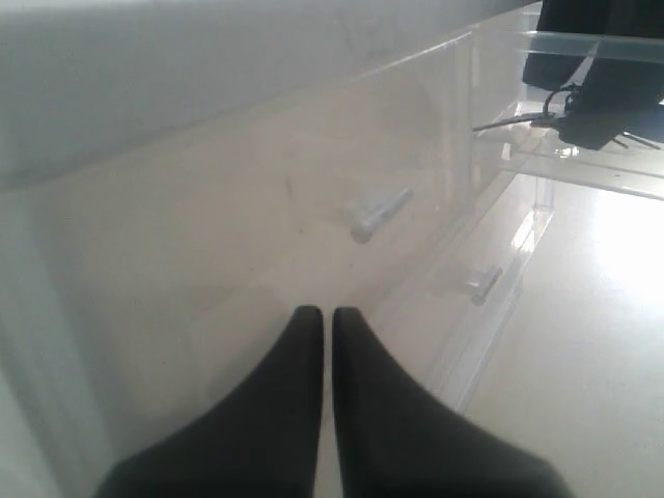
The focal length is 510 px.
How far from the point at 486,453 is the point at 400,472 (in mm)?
12

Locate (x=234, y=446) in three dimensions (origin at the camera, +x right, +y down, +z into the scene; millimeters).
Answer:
(-11, 26, 60)

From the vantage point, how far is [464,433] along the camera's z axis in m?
0.07

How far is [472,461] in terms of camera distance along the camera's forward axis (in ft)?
0.19

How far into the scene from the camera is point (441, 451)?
0.06 meters

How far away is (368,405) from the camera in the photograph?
0.243 ft

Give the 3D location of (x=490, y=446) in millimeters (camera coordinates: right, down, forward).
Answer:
(19, 26, 62)

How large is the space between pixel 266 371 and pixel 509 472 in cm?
4.3

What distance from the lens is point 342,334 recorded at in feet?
0.33

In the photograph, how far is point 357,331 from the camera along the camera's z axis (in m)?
0.10

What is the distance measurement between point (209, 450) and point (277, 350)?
3.4cm

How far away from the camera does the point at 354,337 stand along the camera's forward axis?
98 mm

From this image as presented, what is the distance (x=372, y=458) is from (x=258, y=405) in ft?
0.07

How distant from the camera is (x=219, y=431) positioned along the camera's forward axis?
0.213 ft

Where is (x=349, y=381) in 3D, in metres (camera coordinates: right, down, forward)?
(0.003, 0.025, 0.083)

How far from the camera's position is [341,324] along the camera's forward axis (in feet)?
0.34

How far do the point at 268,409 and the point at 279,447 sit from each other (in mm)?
11
